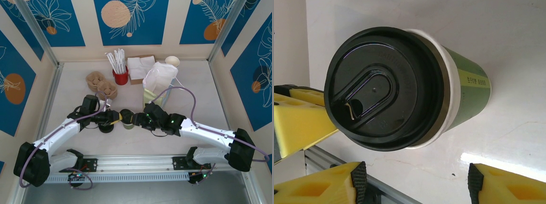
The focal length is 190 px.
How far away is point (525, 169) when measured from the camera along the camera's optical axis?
0.595ft

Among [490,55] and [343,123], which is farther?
[490,55]

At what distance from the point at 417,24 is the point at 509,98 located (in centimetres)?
16.2

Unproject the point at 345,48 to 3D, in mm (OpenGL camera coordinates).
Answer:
(-40, 33, -118)

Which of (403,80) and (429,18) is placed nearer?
(403,80)

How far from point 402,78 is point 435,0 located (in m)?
0.187

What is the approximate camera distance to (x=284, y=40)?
58.4cm

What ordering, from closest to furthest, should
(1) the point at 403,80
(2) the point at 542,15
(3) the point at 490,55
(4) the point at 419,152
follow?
1. (1) the point at 403,80
2. (2) the point at 542,15
3. (3) the point at 490,55
4. (4) the point at 419,152

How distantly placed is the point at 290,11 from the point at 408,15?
1.684 feet

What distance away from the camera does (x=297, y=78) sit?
61.3 centimetres

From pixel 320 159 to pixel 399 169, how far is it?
34.0 cm

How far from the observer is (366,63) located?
11.3cm

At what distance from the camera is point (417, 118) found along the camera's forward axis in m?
0.108

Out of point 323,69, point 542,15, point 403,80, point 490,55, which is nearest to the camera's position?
point 403,80

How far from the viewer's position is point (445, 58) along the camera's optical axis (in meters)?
0.115

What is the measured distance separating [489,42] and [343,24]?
1.071 ft

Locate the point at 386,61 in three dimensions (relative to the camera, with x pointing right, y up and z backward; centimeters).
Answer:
(-1.3, 2.3, -10.7)

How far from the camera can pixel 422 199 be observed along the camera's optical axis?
0.918 feet

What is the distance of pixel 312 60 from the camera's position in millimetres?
541

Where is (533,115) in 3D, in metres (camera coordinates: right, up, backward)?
(0.119, -0.013, -0.175)

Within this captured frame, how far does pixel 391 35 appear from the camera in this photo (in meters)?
0.109

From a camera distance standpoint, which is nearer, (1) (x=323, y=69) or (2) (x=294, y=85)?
(2) (x=294, y=85)
